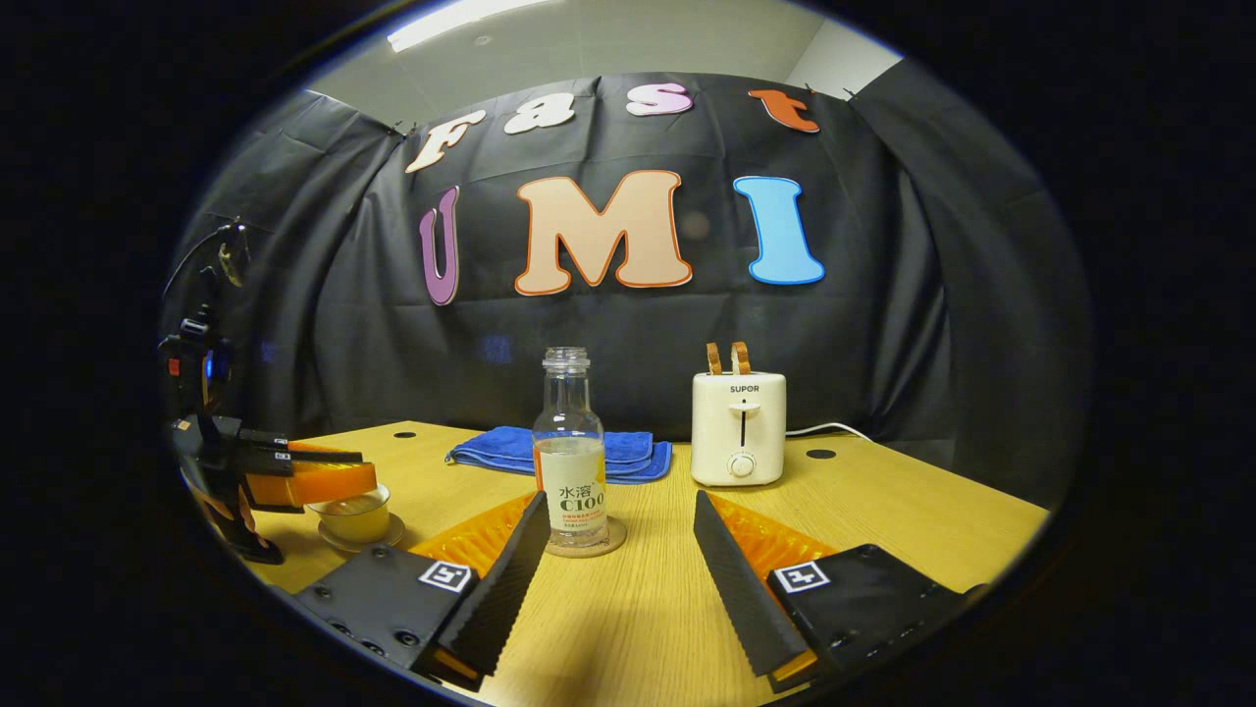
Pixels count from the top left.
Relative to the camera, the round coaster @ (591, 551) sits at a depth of twenty-two centimetres.
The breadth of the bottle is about five centimetres.
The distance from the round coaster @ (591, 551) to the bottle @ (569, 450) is eleven centimetres.
